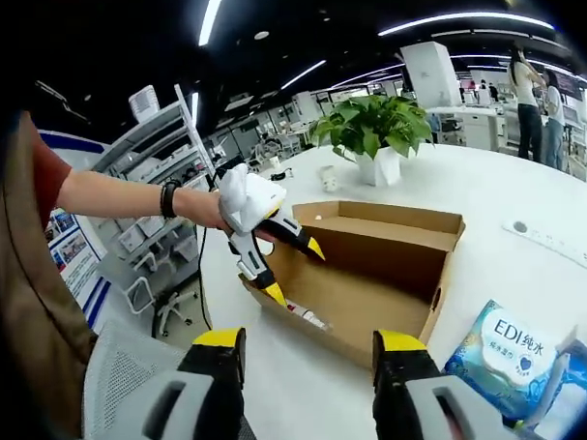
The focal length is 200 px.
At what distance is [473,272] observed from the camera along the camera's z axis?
22.8 cm

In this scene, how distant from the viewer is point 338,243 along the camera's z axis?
1.105 ft

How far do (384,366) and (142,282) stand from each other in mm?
1683

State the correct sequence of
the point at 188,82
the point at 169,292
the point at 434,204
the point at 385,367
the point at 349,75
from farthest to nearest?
the point at 349,75, the point at 188,82, the point at 169,292, the point at 434,204, the point at 385,367

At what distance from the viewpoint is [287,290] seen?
14.58 inches

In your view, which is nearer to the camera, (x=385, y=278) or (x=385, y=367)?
(x=385, y=367)

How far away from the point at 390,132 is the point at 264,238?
44.8cm

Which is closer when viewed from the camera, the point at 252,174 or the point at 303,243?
the point at 252,174

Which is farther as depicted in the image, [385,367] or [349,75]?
[349,75]

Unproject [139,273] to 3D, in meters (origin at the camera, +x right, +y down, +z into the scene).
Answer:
(-1.615, 0.504, 1.626)

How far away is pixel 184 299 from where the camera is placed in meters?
1.664

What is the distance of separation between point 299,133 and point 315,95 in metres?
1.614

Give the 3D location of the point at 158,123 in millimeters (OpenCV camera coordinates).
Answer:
(-1455, -1055, 1645)

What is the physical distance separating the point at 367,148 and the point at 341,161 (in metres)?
0.593

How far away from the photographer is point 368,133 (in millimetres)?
471

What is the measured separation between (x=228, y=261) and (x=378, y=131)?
569mm

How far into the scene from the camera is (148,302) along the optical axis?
1.262 meters

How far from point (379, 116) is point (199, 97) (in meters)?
4.332

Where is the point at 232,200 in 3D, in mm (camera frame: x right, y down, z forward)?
(-70, -23, 225)

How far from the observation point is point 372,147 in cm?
46.5

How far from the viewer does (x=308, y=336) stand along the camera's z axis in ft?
0.861

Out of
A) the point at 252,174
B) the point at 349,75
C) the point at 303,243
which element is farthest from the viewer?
the point at 349,75

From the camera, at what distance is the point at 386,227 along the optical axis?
14.40 inches
